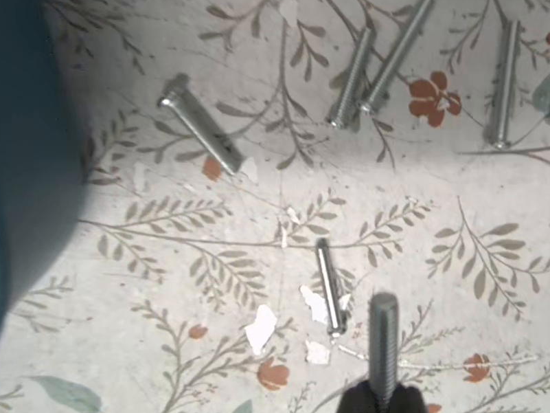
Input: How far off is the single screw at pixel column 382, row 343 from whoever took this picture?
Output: Around 9.1cm.
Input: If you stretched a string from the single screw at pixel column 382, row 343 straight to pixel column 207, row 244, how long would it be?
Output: Roughly 10.1cm in a straight line.
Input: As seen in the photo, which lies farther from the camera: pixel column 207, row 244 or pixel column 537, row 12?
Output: Pixel column 207, row 244 is further away.
